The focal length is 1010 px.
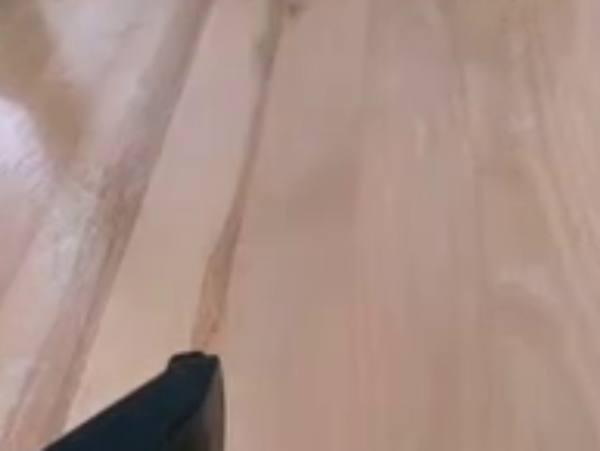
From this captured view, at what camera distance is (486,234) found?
355 mm

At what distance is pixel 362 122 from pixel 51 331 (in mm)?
159

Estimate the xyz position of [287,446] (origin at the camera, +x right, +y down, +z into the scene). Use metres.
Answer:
(-0.003, 0.065, 0.300)

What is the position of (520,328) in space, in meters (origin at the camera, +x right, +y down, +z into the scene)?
(0.069, 0.032, 0.313)

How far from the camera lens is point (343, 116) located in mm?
448

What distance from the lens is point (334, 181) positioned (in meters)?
0.408

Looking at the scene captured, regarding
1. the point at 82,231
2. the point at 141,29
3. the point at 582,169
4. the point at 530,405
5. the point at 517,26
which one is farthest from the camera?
the point at 141,29

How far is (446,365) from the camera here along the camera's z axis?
0.308 m

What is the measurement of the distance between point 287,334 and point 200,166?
0.130 meters

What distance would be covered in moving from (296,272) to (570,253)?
97mm

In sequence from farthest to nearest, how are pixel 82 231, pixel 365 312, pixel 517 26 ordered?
pixel 517 26, pixel 82 231, pixel 365 312

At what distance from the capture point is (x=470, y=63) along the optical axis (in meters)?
0.458

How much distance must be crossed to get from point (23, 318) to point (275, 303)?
0.101m

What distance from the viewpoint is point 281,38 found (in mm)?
533

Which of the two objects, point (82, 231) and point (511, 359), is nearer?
point (511, 359)

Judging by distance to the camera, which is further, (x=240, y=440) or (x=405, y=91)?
(x=405, y=91)

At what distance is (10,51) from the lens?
2.041ft

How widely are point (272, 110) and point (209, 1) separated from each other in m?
0.157

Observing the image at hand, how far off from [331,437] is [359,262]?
0.082 meters

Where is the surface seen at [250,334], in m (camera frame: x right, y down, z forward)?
(-0.016, 0.037, 0.345)

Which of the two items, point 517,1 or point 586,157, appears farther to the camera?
point 517,1

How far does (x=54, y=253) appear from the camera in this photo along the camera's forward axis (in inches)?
16.47

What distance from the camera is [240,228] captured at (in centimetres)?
39.8
